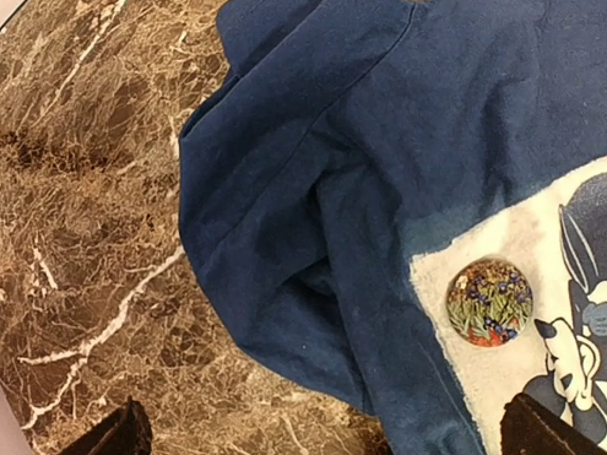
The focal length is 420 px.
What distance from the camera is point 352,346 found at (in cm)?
18.3

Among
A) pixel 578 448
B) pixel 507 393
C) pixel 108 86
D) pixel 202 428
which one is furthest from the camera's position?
pixel 108 86

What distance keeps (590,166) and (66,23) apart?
38.7 centimetres

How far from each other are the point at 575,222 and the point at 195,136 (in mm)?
195

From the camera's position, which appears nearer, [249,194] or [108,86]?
[249,194]

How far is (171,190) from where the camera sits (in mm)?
252

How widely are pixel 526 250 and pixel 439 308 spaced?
0.053 metres

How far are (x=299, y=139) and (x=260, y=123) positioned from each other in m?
0.022

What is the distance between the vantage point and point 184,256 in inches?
9.78

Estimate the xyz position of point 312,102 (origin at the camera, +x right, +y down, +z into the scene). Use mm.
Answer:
(4, -61, 200)

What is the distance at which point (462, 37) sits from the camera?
0.612 ft

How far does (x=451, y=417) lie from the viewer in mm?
161

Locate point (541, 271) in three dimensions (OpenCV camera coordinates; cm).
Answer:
(11.6, 2.3, 18.3)

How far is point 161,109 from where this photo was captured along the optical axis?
0.255 m

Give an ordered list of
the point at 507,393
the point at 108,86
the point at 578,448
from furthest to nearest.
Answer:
the point at 108,86 > the point at 507,393 > the point at 578,448

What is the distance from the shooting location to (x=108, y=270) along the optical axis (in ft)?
0.866

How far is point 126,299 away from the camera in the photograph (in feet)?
0.852

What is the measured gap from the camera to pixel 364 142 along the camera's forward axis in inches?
7.94

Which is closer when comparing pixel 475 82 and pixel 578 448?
pixel 578 448

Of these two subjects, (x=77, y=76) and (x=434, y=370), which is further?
(x=77, y=76)

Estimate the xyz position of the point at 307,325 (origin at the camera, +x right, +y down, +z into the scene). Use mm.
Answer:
(2, 49, 208)

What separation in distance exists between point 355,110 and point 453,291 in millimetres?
103
